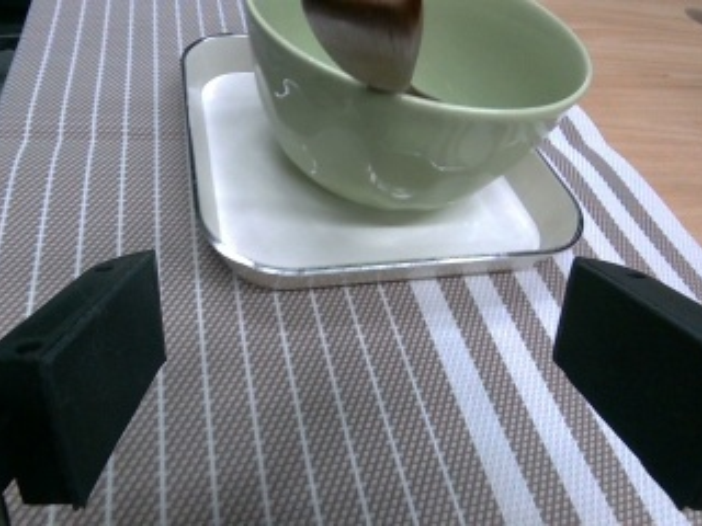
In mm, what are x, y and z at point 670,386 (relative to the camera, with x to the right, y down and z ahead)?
(47, 18, 74)

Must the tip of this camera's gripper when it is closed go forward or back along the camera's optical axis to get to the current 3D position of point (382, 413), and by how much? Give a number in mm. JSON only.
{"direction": "forward", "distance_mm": 31}

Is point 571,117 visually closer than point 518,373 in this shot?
No

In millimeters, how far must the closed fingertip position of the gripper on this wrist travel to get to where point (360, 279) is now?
52

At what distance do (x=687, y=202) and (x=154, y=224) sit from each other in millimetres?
259

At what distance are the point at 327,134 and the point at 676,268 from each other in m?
0.170

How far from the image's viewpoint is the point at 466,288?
18.4 centimetres

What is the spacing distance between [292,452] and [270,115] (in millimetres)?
115

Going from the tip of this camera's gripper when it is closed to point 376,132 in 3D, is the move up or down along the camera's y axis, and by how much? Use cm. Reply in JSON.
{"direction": "up", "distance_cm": 4.7}

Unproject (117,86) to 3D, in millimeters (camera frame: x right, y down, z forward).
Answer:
(-110, -83, 216)

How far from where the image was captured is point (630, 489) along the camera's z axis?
0.147 meters

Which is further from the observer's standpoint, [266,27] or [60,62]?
[60,62]

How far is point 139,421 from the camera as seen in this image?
126 millimetres

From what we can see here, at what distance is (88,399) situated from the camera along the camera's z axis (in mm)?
67

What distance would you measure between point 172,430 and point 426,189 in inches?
4.39

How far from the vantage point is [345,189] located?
0.174 metres

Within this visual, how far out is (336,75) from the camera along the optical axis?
0.133 m

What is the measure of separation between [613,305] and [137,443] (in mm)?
116

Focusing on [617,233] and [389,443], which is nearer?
[389,443]

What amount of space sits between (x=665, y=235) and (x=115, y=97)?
10.40 inches

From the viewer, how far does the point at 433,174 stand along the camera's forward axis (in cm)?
16.0

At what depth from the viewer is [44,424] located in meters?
0.059

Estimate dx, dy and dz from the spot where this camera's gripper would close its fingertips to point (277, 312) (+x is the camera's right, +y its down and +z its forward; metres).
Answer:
(-0.026, 0.009, 0.044)

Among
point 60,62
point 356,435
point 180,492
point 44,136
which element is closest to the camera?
point 180,492

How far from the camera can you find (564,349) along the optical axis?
9.9 centimetres

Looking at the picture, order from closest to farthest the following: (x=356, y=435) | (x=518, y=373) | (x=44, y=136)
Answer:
(x=356, y=435) → (x=518, y=373) → (x=44, y=136)

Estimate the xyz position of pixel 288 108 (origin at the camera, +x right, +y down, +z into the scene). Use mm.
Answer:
(-21, -51, 155)
